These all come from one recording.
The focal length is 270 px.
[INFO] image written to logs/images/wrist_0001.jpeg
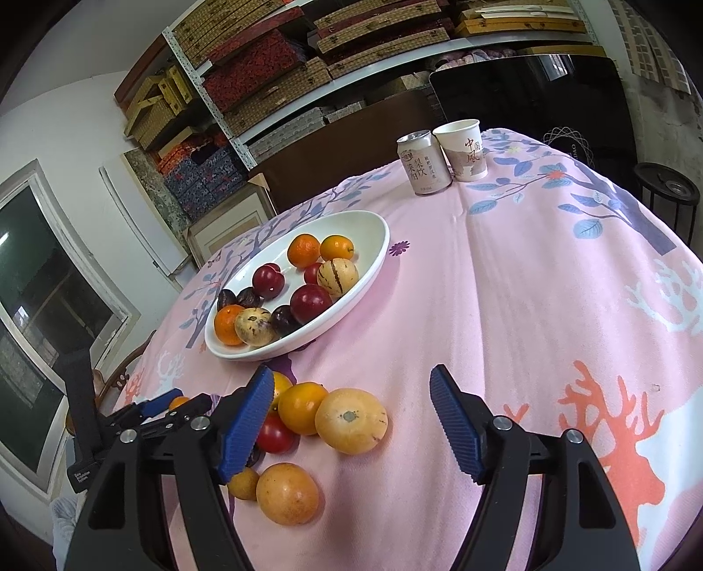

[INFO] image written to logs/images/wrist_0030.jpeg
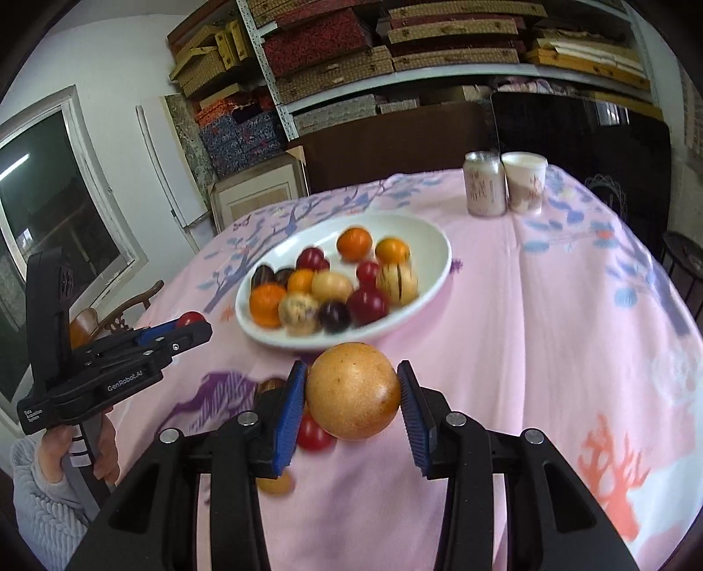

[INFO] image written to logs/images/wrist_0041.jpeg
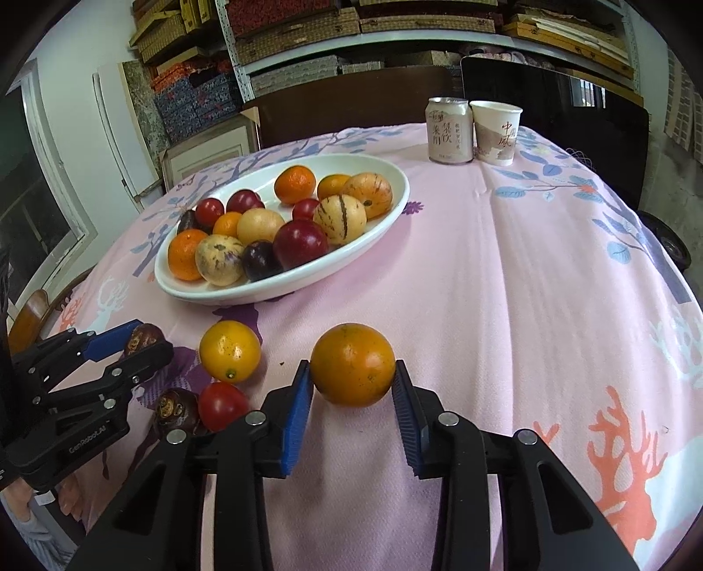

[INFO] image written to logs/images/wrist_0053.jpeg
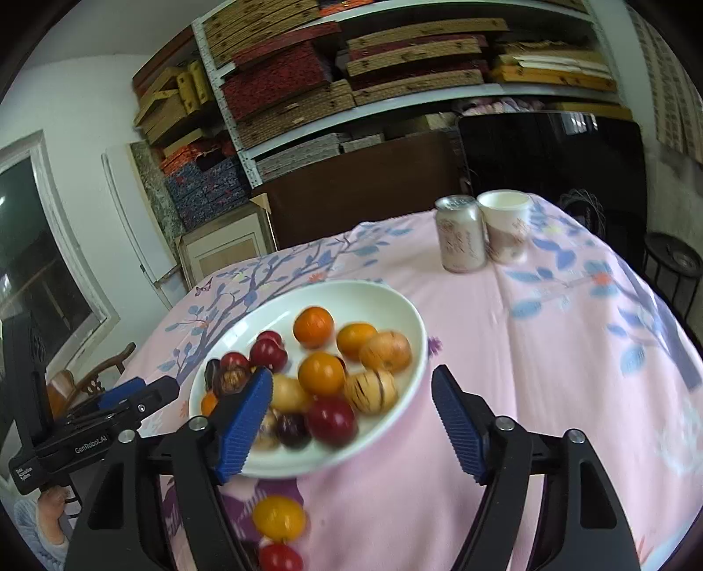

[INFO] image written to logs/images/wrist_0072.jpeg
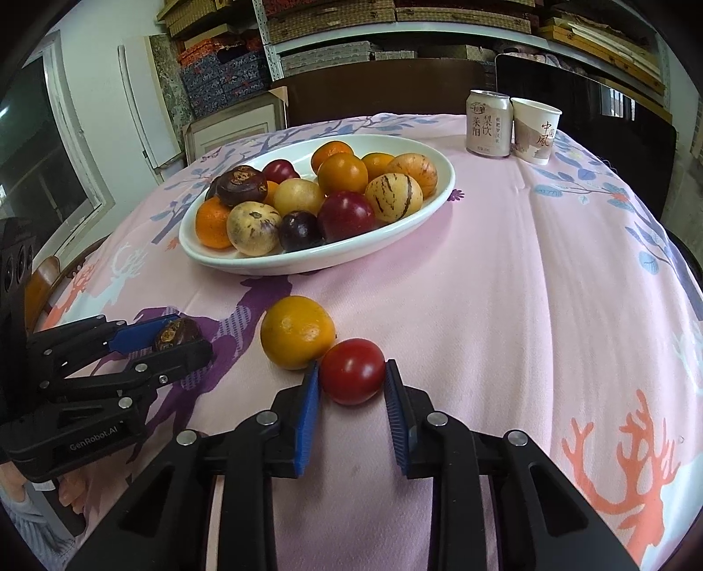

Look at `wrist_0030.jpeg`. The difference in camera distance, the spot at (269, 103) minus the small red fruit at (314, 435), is 37.8 inches.
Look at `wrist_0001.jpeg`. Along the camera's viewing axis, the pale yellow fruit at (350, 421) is 5.7 inches out.
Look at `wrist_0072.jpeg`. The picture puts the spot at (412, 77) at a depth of 30.1 inches.
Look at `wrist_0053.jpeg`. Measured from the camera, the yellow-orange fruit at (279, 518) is 5.1 inches away.
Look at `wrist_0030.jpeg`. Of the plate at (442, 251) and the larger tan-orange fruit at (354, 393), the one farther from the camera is the plate.
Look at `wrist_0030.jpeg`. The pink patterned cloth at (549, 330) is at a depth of 7.4 inches.
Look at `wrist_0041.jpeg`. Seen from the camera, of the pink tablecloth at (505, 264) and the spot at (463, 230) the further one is the spot at (463, 230).
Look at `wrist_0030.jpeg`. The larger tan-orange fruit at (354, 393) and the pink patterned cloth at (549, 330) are 7.5 inches apart.
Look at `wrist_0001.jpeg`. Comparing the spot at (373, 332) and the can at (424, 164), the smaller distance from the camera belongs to the spot at (373, 332).
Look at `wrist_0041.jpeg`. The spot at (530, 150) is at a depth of 12.2 inches.
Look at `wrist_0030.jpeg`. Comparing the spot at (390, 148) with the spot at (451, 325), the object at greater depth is the spot at (390, 148).
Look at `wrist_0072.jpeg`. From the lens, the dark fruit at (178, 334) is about 5.6 inches away.
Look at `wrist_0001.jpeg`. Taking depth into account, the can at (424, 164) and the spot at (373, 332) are 10.3 inches apart.
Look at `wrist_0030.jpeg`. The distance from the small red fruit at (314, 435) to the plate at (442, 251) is 8.7 inches.
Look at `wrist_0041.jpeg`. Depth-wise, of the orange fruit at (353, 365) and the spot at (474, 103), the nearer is the orange fruit at (353, 365).
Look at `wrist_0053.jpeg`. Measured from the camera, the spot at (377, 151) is 37.8 inches away.
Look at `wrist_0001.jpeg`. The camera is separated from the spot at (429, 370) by 6.9 inches.
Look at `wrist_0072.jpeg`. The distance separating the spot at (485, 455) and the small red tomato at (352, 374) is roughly 2.5 inches.
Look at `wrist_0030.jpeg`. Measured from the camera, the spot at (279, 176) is 46.7 inches away.
